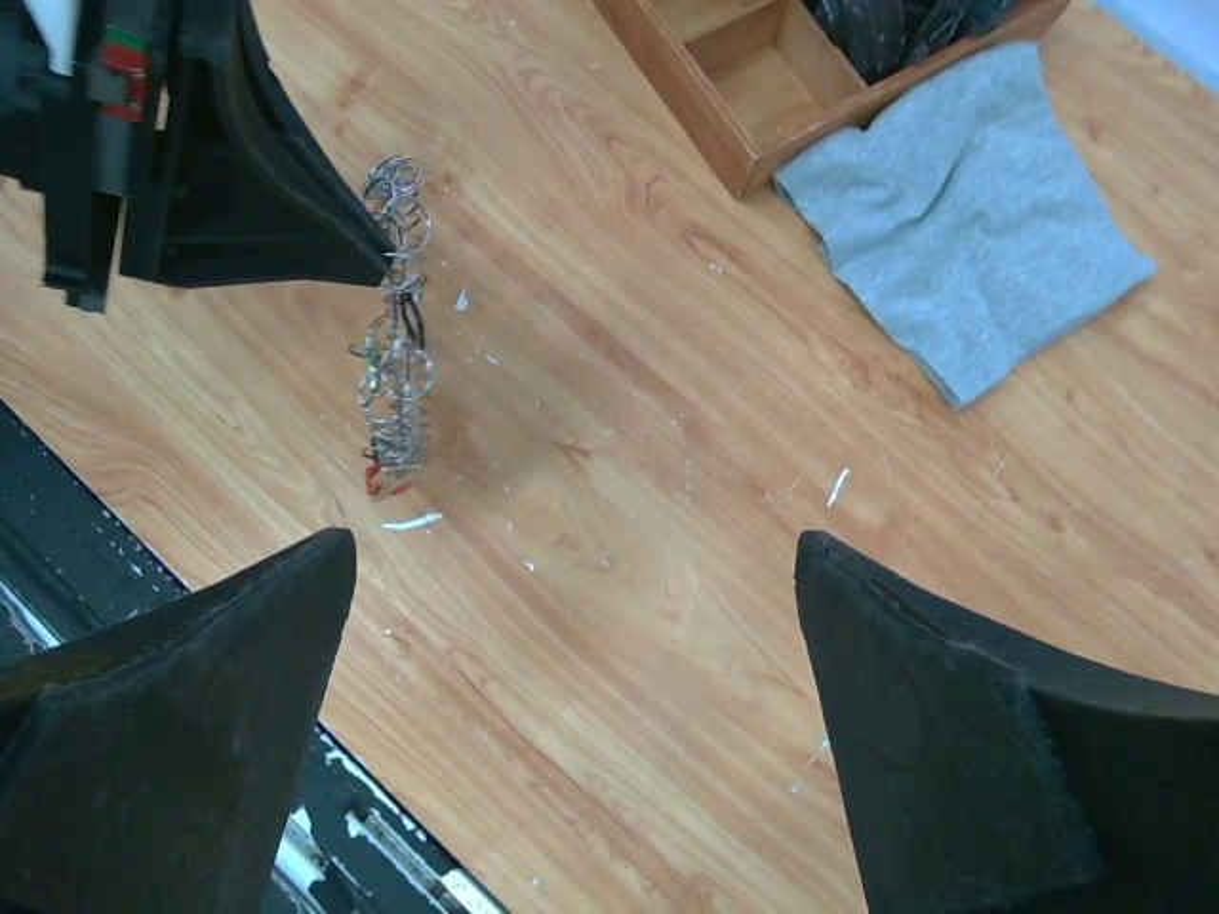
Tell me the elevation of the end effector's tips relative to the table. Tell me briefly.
The tips are 27.7 cm up.
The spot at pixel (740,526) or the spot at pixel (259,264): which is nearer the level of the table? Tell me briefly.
It's the spot at pixel (740,526).
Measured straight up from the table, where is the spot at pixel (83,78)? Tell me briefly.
Its height is 28.0 cm.
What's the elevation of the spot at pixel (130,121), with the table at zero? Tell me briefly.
It's 26.9 cm up.
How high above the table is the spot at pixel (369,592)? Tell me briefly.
Its height is 0.0 cm.
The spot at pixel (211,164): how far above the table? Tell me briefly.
It's 23.4 cm up.
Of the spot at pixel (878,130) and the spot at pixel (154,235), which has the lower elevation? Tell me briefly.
The spot at pixel (878,130) is lower.
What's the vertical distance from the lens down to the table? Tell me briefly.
The camera is at 42.7 cm.
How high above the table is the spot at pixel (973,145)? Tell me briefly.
It's 2.9 cm up.
